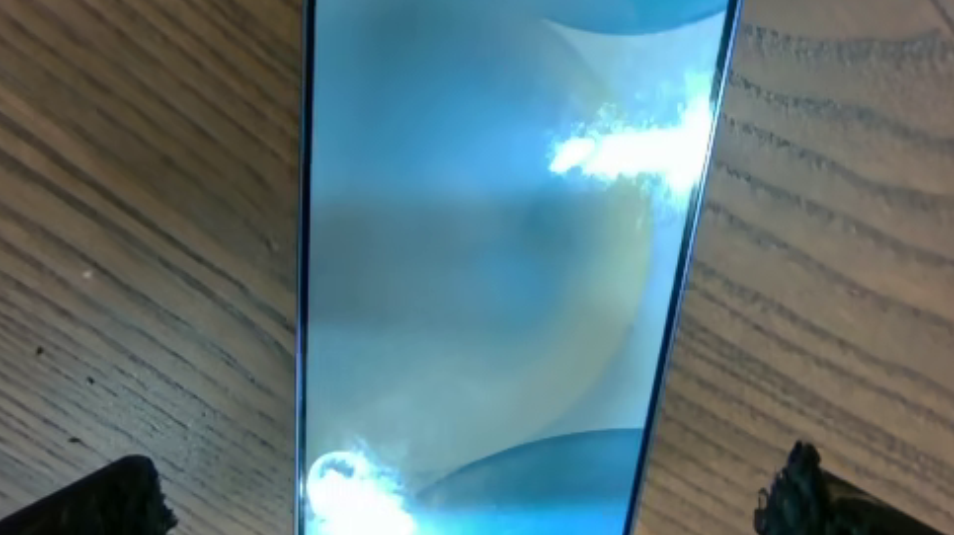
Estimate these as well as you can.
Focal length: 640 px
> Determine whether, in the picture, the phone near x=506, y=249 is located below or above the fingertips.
above
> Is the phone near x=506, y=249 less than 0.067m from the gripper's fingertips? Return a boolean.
true
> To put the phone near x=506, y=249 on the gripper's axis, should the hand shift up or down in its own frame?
up
